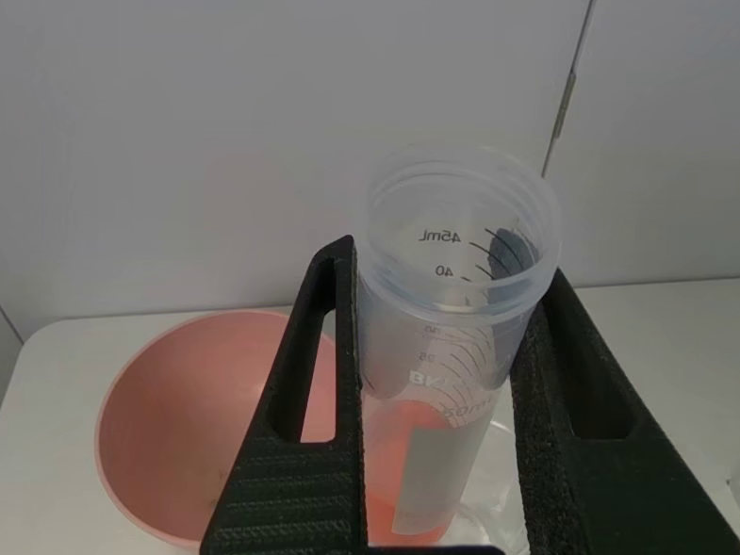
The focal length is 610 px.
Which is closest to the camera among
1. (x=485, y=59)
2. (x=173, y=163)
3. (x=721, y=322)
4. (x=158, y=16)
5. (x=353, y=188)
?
(x=158, y=16)

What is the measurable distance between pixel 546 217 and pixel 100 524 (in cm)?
38.4

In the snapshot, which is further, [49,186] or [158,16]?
[49,186]

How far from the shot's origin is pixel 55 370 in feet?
1.494

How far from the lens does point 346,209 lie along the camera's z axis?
0.427 metres

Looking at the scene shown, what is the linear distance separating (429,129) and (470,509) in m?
0.245

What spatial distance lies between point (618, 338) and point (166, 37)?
38.7 centimetres

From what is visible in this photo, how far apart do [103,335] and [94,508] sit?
13.6cm

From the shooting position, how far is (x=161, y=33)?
1.052ft

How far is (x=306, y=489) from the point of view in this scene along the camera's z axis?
0.073 m

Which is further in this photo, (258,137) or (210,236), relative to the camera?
(210,236)

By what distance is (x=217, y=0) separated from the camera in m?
0.311

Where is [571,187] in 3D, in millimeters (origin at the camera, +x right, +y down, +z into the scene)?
(145, -64, 435)

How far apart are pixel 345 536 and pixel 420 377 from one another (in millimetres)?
42

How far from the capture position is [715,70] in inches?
14.60

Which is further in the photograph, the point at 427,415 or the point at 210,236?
the point at 210,236

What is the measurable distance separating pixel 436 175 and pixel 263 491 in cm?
6.5

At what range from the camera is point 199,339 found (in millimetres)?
395

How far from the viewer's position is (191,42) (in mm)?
327

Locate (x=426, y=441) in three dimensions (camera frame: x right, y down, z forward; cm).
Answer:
(1.1, 3.2, 12.0)

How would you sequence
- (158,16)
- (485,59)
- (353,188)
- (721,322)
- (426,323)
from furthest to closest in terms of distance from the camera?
(721,322) > (353,188) > (485,59) > (158,16) > (426,323)

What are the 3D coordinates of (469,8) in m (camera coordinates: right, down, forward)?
(0.054, -0.146, 0.327)

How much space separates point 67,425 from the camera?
0.429 metres
